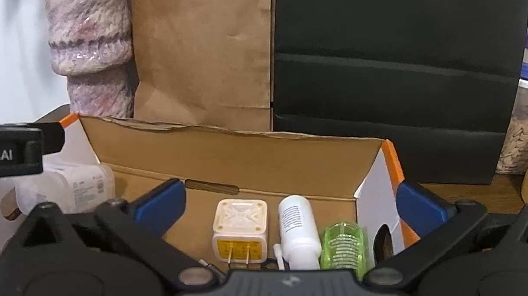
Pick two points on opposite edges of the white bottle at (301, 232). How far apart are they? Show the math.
Actual size ≈ 2.8 cm
Edge pixels: (279, 235), (317, 231)
Size in pixels = √((317 - 279)² + (235 - 231)²) = 38 px
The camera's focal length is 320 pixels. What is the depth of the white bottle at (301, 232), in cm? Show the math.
Depth = focal length × actual size / size in pixels = 320 × 2.8 / 38 = 23.6 cm
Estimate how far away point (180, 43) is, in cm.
37.1
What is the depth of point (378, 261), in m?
0.192
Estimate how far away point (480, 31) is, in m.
0.262
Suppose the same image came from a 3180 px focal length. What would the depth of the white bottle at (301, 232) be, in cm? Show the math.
Depth = focal length × actual size / size in pixels = 3180 × 2.8 / 38 = 234.3 cm
